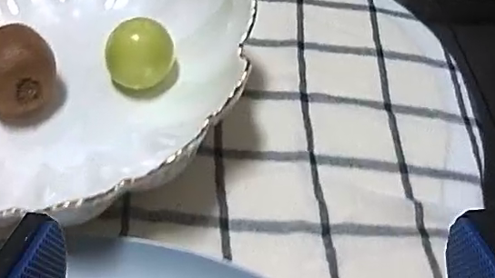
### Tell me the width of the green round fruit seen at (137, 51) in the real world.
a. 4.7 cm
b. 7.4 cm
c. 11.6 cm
a

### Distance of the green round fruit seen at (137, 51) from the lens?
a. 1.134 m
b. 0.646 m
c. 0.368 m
c

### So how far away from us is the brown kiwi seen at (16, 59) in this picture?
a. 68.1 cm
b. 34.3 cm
b

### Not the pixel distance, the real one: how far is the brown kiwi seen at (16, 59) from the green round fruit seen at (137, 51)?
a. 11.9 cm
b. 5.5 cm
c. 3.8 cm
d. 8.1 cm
d

